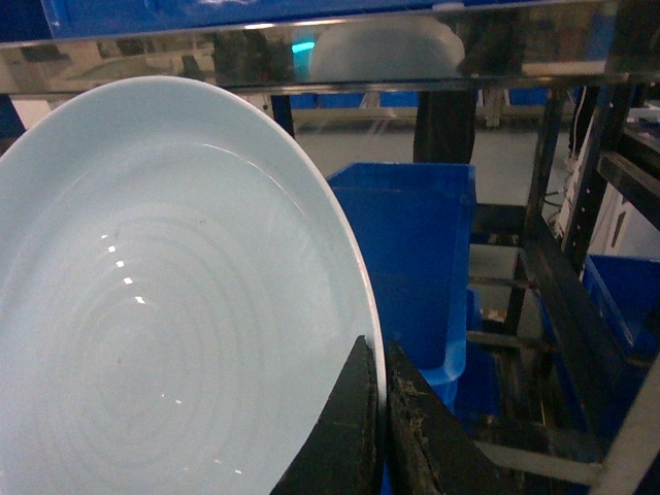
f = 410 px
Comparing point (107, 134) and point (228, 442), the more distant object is point (107, 134).
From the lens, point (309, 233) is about 11.1 centimetres away.
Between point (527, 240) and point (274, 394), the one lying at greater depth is point (527, 240).
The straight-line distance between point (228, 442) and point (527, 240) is 96.1 centimetres.
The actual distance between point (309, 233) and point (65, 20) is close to 38.3 centimetres.
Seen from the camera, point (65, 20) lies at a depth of 35.2 centimetres.
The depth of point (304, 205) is 10.9 centimetres.
